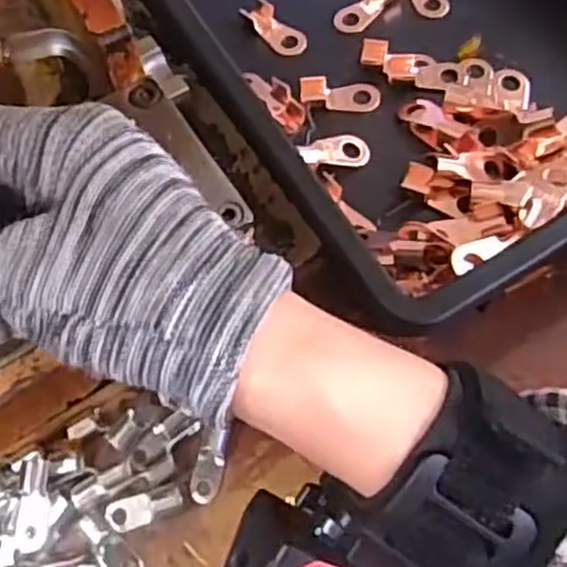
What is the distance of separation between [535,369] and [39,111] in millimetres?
239

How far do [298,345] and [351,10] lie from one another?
0.285 metres

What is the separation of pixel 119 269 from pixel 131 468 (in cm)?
16.3

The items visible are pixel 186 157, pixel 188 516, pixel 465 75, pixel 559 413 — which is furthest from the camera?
pixel 465 75

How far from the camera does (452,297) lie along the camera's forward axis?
0.288 metres

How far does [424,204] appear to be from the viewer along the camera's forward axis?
1.210ft

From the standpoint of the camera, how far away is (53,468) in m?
0.327

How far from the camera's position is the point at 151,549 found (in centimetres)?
32.4

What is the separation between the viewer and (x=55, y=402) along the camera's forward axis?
1.098ft

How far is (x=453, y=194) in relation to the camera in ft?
1.217

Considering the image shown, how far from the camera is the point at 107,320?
19.5 cm

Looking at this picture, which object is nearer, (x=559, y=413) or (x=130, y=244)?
(x=130, y=244)

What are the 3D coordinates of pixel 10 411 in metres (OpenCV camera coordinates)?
(-0.117, 0.053, 0.333)

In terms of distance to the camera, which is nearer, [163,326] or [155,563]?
[163,326]

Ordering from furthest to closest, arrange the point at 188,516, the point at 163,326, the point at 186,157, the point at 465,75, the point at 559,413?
the point at 465,75
the point at 188,516
the point at 186,157
the point at 559,413
the point at 163,326

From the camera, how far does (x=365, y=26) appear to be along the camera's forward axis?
42.1 centimetres

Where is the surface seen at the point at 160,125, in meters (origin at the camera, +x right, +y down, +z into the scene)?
(-0.051, -0.064, 0.303)

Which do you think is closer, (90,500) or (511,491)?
(511,491)

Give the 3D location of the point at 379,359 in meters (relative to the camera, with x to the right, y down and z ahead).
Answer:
(0.025, 0.019, 0.208)

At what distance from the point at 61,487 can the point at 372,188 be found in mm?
193

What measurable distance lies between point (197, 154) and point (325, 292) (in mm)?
95

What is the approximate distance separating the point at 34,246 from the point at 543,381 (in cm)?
23.3

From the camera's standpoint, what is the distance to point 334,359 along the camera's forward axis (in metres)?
0.202
